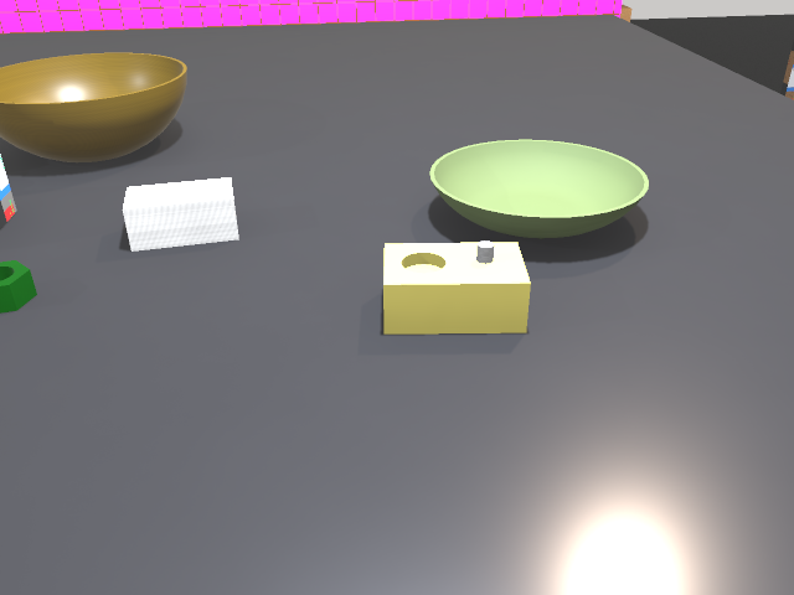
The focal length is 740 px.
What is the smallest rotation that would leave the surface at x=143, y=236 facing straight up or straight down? Around 90°
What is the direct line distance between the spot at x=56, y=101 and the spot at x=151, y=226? Around 307 millimeters
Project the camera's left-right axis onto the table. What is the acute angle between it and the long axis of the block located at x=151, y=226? Around 14°
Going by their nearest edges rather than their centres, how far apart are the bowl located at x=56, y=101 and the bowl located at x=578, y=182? Around 241 millimeters
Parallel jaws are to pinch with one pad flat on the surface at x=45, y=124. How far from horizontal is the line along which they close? Around 19°
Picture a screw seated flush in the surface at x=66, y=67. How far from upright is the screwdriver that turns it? Around 79°
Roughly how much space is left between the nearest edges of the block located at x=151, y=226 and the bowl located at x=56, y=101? Around 108 millimeters
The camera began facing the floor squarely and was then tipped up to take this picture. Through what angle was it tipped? Around 60°
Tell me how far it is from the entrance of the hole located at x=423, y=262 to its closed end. Around 7 millimeters
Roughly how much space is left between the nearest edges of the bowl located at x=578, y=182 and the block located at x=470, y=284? Around 33 millimeters
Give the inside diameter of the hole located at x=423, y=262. Around 24 millimeters
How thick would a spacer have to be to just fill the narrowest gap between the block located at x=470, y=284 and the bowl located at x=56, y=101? Around 287 millimeters
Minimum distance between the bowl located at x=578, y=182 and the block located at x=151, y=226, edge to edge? Around 132 millimeters
